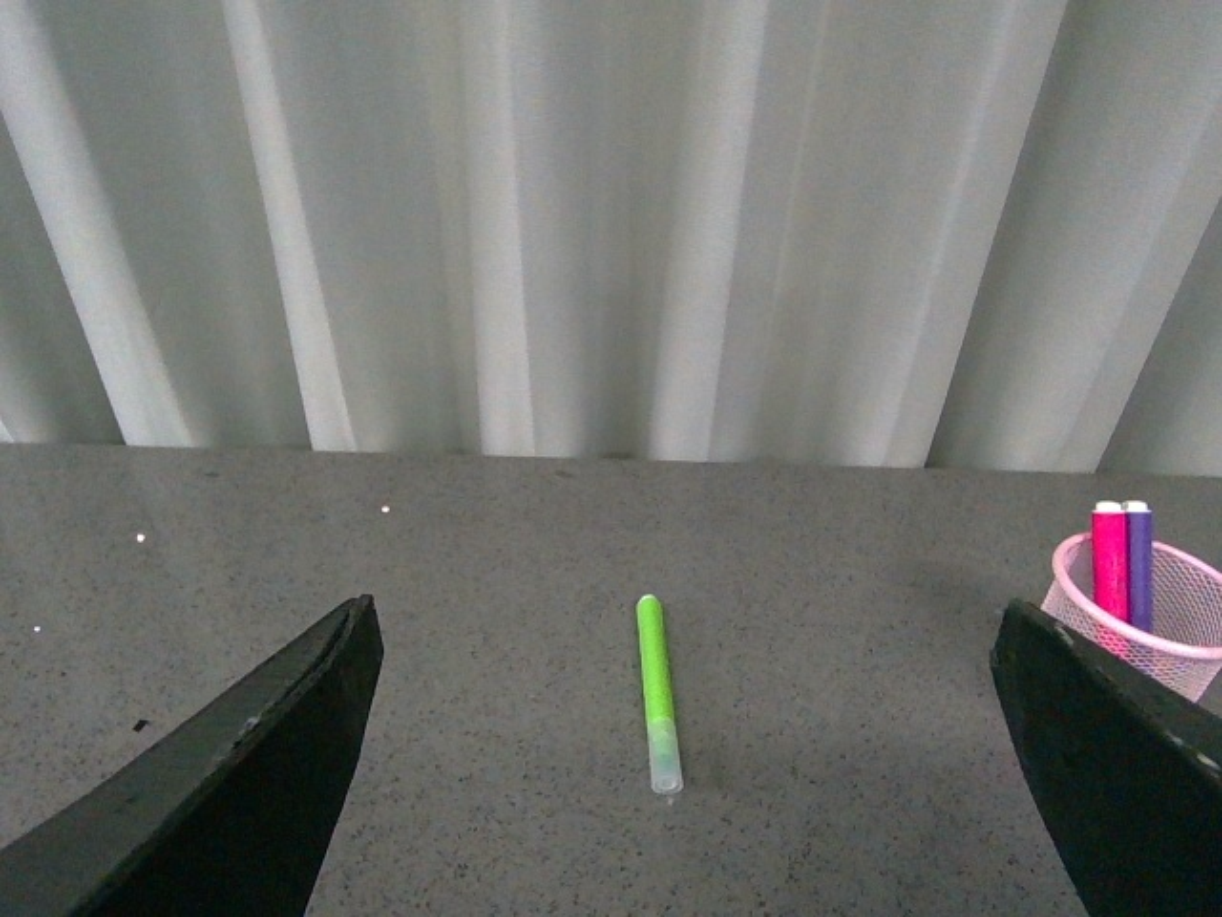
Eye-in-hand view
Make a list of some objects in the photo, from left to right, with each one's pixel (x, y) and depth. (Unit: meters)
1. green marker: [667, 778]; 0.383 m
2. pink marker: [1110, 539]; 0.393 m
3. purple marker: [1138, 516]; 0.390 m
4. pink basket: [1182, 652]; 0.363 m

